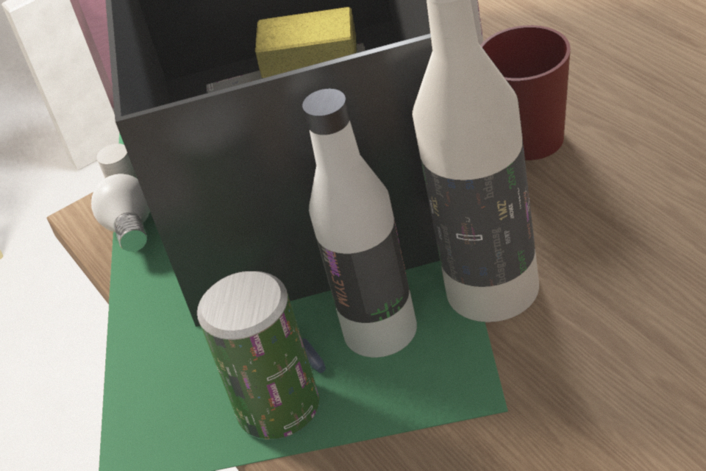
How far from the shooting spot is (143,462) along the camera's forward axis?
94.9 cm

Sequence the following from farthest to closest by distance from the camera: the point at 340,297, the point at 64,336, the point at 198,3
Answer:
the point at 64,336
the point at 198,3
the point at 340,297

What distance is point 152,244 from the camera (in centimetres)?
113.6

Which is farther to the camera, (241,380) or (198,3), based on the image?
(198,3)

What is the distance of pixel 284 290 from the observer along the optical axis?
88.5 cm

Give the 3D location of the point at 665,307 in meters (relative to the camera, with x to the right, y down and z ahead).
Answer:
(0.244, 0.056, 0.968)

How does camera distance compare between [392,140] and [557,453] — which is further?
[392,140]

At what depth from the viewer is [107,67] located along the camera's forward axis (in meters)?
2.78

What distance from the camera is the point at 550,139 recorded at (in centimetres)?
111.2

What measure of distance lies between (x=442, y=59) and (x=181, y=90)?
1.699ft

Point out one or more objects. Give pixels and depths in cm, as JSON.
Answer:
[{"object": "cup", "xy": [537, 91], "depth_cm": 106.3}, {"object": "bulb", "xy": [122, 210], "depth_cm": 111.4}]

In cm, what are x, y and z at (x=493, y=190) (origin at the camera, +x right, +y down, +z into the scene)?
(10.2, -3.2, 89.9)

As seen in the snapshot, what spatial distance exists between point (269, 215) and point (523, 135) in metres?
0.26

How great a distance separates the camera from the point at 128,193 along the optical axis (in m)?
1.12

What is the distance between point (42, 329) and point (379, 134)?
160.6 cm

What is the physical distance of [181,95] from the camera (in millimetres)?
1300

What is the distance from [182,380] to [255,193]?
16.6 centimetres

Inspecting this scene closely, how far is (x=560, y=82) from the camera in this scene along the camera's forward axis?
1.07 m
